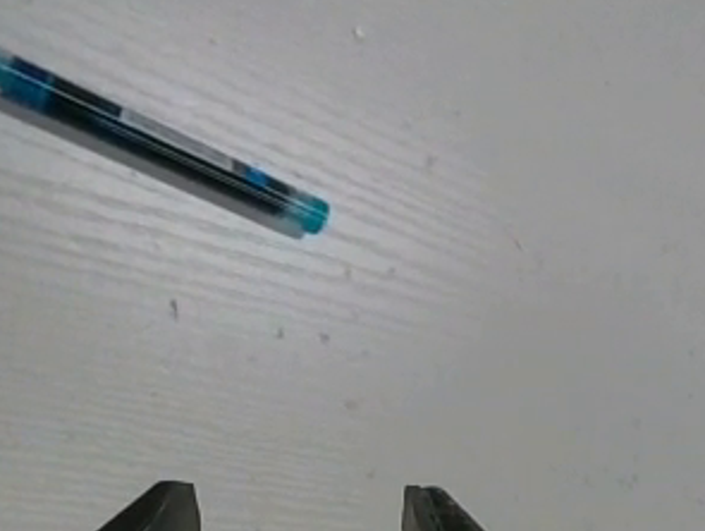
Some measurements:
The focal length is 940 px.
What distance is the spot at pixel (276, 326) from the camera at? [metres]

0.247 m

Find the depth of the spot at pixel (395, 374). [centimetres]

26.5 cm

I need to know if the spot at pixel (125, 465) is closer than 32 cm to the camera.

yes

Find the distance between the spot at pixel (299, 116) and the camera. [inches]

10.1 in

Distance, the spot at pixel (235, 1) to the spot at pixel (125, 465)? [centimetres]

12.1 cm

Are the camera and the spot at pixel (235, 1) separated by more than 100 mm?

yes

